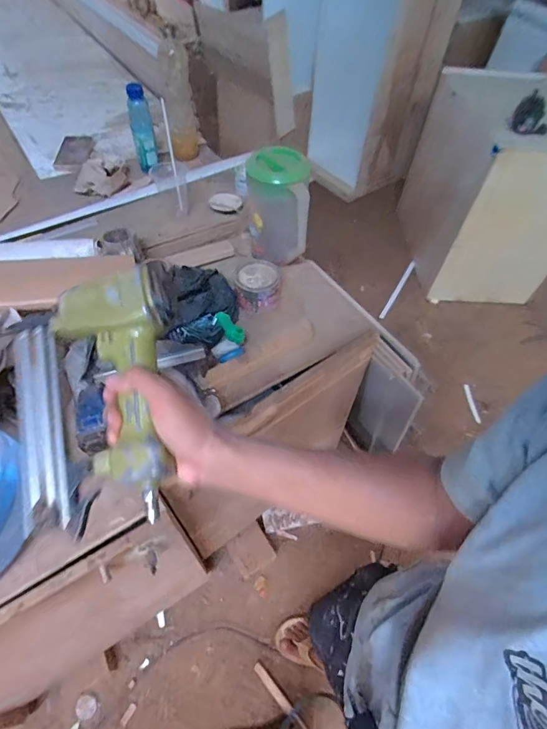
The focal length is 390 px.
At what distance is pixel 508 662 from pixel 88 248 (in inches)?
35.66

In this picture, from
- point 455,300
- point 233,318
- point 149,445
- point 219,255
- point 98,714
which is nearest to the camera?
point 149,445

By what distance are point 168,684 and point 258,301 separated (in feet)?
3.940

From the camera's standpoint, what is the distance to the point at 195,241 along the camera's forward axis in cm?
103.7

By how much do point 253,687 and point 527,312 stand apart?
7.410ft

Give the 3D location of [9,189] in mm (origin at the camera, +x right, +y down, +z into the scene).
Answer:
(-762, -503, 1136)

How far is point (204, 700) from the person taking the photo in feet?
3.927

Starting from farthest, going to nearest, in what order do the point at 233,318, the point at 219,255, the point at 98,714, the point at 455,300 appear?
the point at 455,300 > the point at 98,714 > the point at 219,255 > the point at 233,318

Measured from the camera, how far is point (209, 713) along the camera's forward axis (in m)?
1.184

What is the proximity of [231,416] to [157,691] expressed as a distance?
1018 millimetres

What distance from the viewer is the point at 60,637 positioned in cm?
111.8

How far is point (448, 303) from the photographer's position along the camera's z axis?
2.364 meters

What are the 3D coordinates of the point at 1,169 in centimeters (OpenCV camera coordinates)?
(-85.8, -61.5, 124.4)

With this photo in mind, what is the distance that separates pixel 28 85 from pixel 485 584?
6.634 feet

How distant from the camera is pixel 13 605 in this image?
0.548 m

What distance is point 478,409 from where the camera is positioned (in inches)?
72.78

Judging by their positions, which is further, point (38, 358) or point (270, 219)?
point (270, 219)

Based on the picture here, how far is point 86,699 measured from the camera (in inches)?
44.84

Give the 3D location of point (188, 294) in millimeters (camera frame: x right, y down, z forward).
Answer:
(-179, -148, 831)

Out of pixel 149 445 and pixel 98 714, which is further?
pixel 98 714

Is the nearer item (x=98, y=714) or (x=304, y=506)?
(x=304, y=506)

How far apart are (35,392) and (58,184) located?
3.220 ft

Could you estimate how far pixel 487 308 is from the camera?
2358mm
